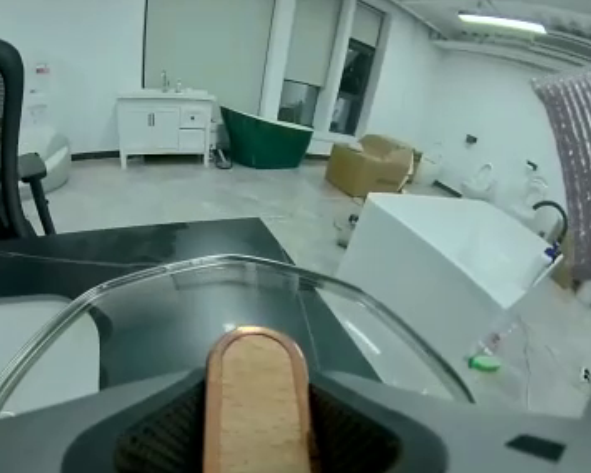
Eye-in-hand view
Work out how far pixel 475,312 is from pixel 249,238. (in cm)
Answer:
84.2
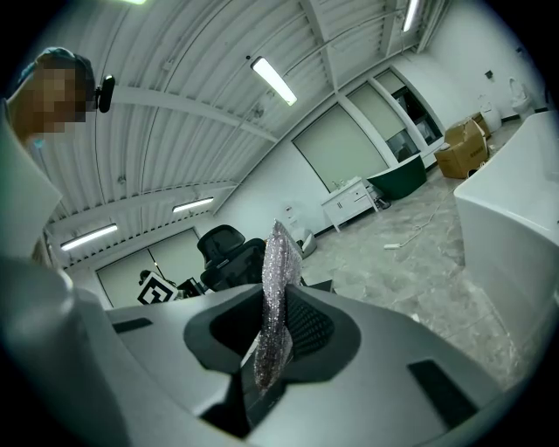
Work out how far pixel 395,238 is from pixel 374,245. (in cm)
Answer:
29.2
